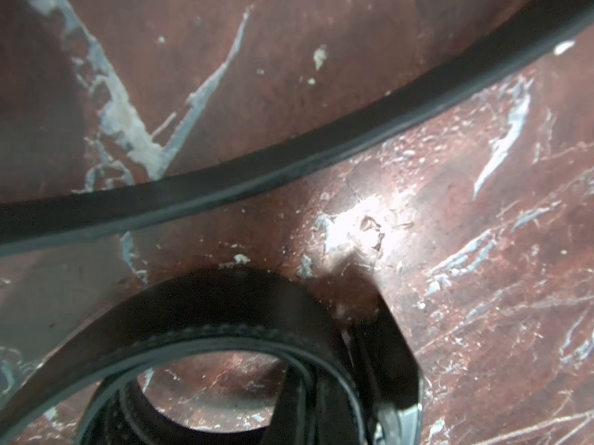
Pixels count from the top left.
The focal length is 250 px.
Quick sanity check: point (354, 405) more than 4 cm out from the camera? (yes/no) yes
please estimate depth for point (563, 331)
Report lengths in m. 0.122
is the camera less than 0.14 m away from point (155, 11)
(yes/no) yes
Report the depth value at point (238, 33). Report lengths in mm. 71
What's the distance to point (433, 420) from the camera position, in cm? 14.7
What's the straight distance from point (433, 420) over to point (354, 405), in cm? 10.9
